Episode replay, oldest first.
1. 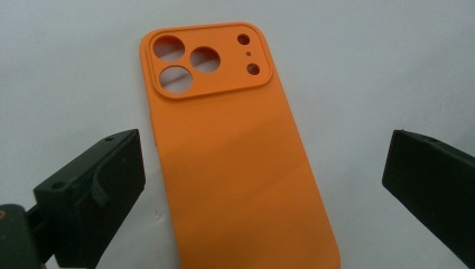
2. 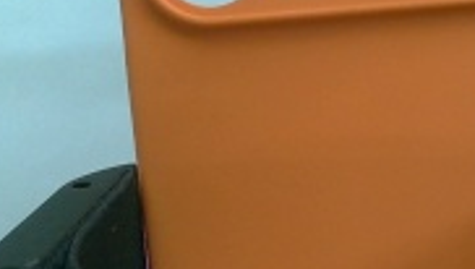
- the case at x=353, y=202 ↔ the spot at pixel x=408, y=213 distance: 0.8 cm
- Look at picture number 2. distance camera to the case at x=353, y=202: 8.2 cm
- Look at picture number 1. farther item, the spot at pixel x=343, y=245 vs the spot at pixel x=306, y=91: the spot at pixel x=306, y=91
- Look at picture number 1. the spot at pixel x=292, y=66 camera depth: 16.1 cm
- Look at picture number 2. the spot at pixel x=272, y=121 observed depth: 8.6 cm
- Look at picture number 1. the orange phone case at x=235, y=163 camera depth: 12.3 cm
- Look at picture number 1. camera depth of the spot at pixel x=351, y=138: 15.3 cm
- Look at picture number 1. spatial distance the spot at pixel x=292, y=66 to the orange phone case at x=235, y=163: 8.0 cm
